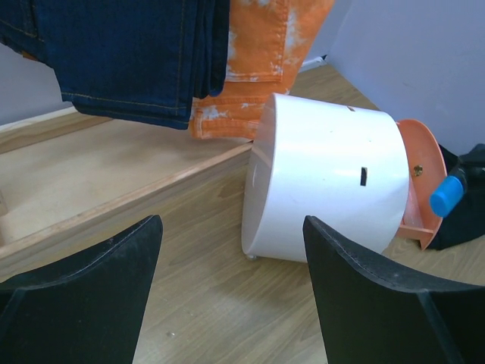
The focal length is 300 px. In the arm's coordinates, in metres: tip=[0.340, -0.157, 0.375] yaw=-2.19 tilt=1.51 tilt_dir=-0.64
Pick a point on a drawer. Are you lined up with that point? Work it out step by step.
Drawer: at (423, 182)
Where the gripper would land if lowered straight down: (192, 339)
Gap right in the picture ≈ 0.281 m
Gap up in the picture ≈ 0.165 m
Picture right, in the arm's axes = (cos(yaw), sin(yaw)) = (cos(-2.19), sin(-2.19)) = (-0.580, -0.814)
Picture up, in the arm's axes = (-sin(yaw), cos(yaw)) = (0.814, -0.580)
Move = gap right * picture right + gap up * picture up = 0.281 * (-0.580, -0.814) + 0.165 * (0.814, -0.580) = (-0.029, -0.324) m
Target = tip + move = (0.340, -0.157) + (-0.029, -0.324) = (0.311, -0.481) m
Length of the move = sqrt((-0.029)^2 + (-0.324)^2) = 0.325 m
Lined up (within 0.02 m)? 0.325 >= 0.02, so no
